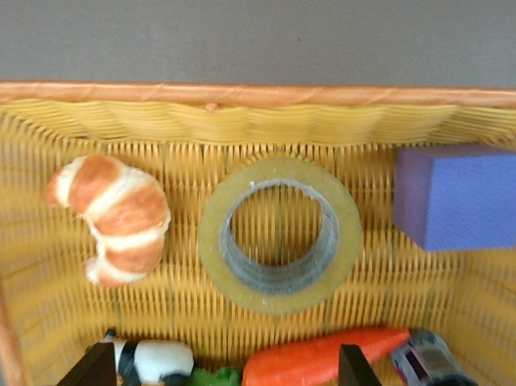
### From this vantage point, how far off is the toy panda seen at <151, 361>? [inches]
12.2 in

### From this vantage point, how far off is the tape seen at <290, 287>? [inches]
10.9 in

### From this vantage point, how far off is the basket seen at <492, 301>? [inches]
11.6 in

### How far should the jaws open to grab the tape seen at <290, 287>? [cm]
10.8 cm

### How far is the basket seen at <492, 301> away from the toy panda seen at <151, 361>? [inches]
10.9 in

